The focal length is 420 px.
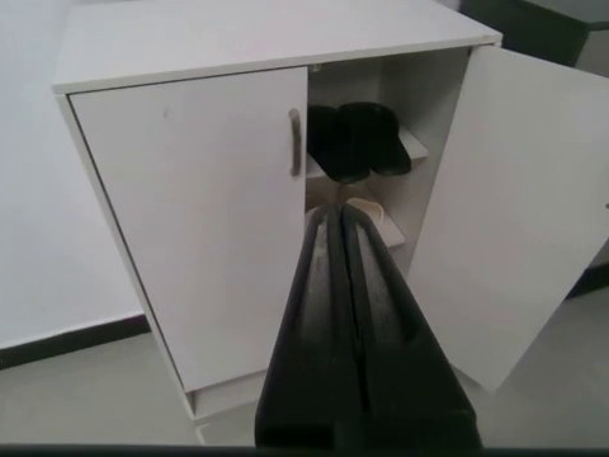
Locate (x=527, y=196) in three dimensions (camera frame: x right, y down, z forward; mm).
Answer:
(309, -45, 577)

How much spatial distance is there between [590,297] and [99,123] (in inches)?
53.77

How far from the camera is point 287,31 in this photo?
486 millimetres

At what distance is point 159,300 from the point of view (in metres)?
0.609

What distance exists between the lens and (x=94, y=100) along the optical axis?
1.297 ft

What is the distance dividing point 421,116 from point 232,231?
37.7cm

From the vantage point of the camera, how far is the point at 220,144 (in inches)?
18.74

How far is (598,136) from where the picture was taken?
0.479m

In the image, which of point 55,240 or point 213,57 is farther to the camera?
point 55,240

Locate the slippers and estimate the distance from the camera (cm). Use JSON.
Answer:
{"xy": [359, 137], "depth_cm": 69.6}

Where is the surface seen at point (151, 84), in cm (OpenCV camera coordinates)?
(-14.9, -14.0, 40.7)

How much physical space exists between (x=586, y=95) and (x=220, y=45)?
0.409 metres

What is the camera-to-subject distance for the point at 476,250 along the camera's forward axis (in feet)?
2.254

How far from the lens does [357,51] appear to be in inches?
18.01

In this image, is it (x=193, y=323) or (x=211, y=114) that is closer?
(x=211, y=114)

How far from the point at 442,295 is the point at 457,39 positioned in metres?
0.468

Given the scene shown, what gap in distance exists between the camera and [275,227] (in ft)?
1.964
